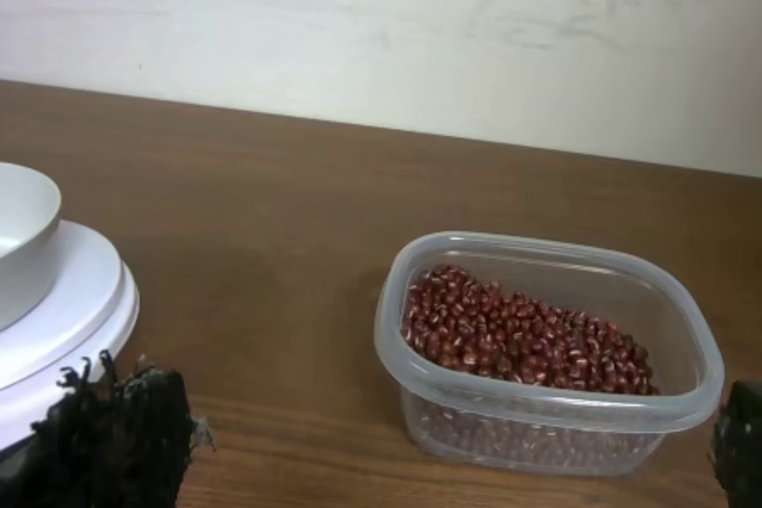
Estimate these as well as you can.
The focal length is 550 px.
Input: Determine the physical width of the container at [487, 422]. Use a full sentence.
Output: The physical width of the container at [487, 422] comes out to 15.1 cm.
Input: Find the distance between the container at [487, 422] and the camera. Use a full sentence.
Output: Judging by eye, the container at [487, 422] is 24.0 cm from the camera.
